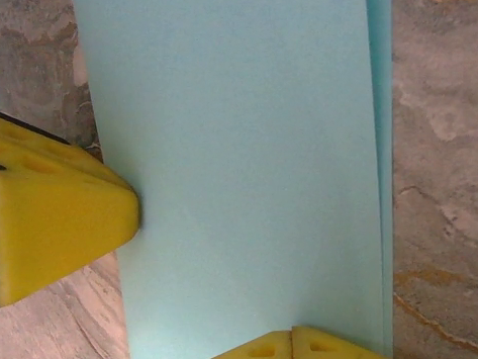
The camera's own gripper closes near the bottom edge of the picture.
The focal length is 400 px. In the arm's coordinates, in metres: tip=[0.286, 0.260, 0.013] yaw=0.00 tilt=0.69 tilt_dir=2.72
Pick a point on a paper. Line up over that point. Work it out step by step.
Paper: at (228, 63)
Spot straight below the gripper: (298, 345)
Error right in the picture ≈ -0.017 m
Error up in the picture ≈ 0.067 m
Picture right, in the arm's axes = (cos(yaw), sin(yaw)) = (cos(0.00), sin(0.00)) = (1.000, 0.000)
Picture up, in the arm's axes = (-sin(yaw), cos(yaw)) = (0.000, 1.000)
Move = error right × picture right + error up × picture up = -0.017 × (1.000, 0.000) + 0.067 × (0.000, 1.000) = (-0.017, 0.067) m
Target = tip + move = (0.286, 0.260) + (-0.017, 0.067) = (0.269, 0.327) m
Length of the move = √((-0.017)² + 0.067²) = 0.069 m
Already lined up (within 0.02 m)? 0.069 ≥ 0.02, so no
